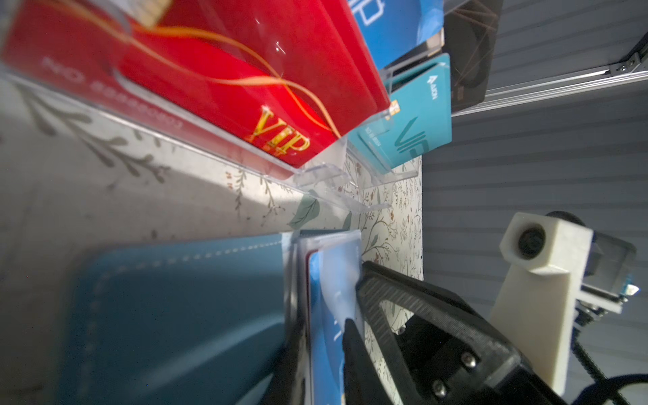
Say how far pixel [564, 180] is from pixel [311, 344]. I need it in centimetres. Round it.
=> 73 cm
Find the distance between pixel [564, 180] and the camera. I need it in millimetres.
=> 537 mm
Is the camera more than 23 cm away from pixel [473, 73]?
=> no
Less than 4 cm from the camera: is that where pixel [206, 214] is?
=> no
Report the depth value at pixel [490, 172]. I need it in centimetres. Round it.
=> 61 cm
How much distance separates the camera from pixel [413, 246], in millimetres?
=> 488 mm
